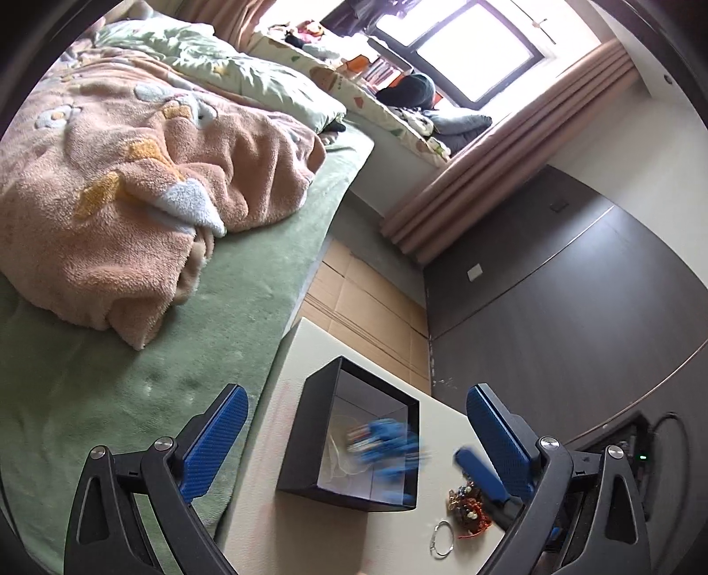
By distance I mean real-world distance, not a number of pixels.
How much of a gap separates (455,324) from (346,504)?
120.4 centimetres

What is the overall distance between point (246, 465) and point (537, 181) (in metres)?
1.850

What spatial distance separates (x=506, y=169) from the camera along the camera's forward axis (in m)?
1.240

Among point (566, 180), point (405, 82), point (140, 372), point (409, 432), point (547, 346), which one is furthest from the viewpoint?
point (405, 82)

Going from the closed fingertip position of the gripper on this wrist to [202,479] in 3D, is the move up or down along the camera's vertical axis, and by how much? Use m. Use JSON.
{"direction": "down", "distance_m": 0.020}

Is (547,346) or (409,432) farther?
(547,346)

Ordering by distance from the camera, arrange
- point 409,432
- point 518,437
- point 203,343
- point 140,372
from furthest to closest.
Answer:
point 409,432 > point 203,343 > point 140,372 > point 518,437

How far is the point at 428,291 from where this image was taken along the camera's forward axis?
5.454ft

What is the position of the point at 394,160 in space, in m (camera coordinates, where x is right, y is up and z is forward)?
(0.229, 0.879, 1.443)

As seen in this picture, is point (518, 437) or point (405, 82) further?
point (405, 82)

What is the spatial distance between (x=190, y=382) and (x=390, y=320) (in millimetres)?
1115

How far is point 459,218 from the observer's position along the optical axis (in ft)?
4.970

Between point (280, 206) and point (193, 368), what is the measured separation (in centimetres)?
25.8

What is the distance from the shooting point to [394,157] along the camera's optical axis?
1.433 metres

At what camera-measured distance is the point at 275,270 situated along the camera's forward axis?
318mm

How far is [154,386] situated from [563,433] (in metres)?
0.910

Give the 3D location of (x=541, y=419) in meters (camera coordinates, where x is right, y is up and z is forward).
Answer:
(0.578, -0.347, 0.654)

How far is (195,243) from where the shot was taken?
0.690 feet

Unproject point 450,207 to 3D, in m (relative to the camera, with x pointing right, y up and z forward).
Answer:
(0.543, 0.581, 1.437)

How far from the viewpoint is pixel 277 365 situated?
25.9cm

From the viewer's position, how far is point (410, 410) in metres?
0.258

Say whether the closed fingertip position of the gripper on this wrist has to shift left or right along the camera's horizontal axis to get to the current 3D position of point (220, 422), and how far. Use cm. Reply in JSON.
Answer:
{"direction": "left", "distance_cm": 4.8}

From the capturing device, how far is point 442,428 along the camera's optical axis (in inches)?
14.10

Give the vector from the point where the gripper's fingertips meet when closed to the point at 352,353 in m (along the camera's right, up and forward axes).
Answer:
(-0.004, -0.021, 0.196)

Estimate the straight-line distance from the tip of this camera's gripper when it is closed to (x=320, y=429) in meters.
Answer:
0.078

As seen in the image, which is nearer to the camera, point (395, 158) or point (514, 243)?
point (514, 243)

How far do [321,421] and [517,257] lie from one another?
129.4 centimetres
